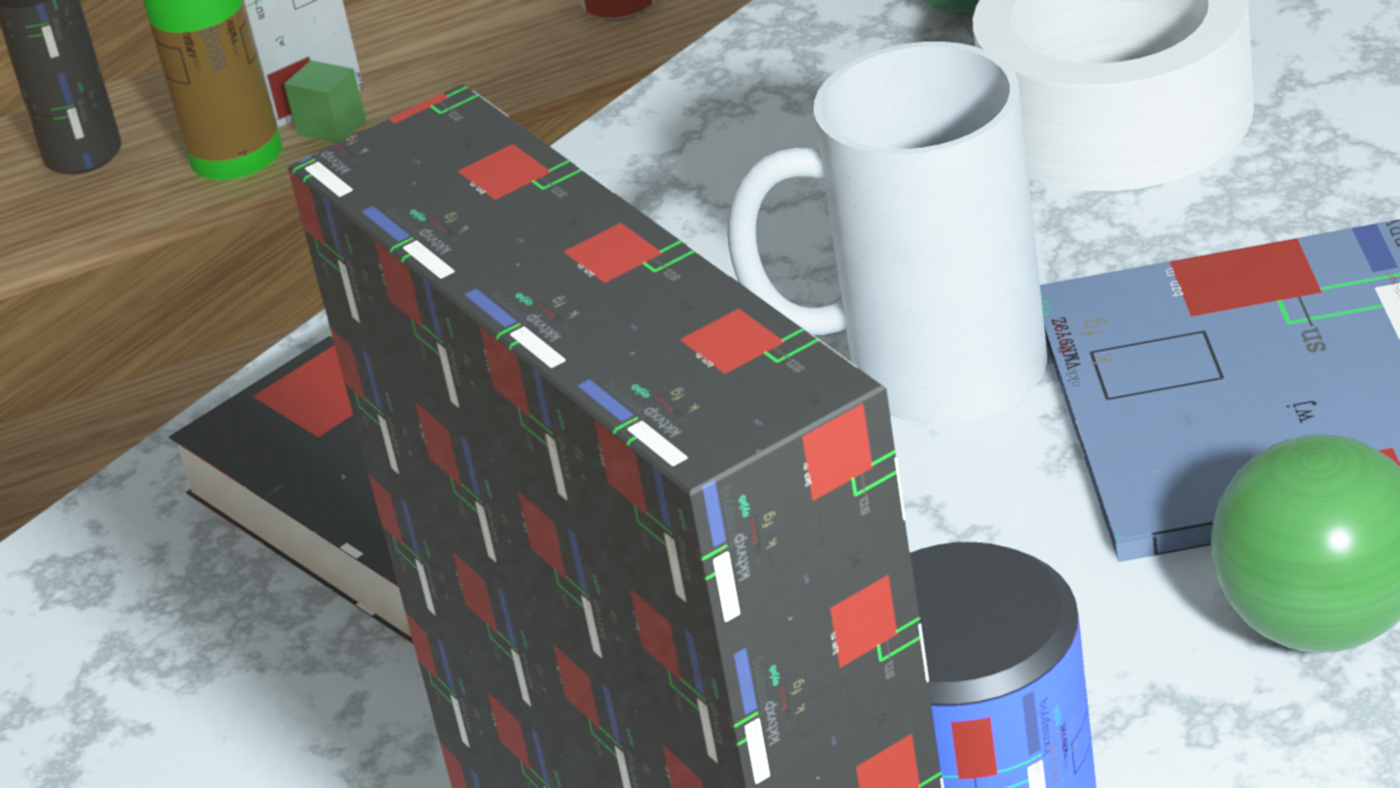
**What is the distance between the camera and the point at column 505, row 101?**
~2.16 m

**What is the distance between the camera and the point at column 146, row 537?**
~1.19 m

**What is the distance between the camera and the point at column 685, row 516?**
~0.74 m

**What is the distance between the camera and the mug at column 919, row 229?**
~1.12 m

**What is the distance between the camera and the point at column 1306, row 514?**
~1.01 m

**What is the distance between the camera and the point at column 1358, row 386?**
~1.14 m

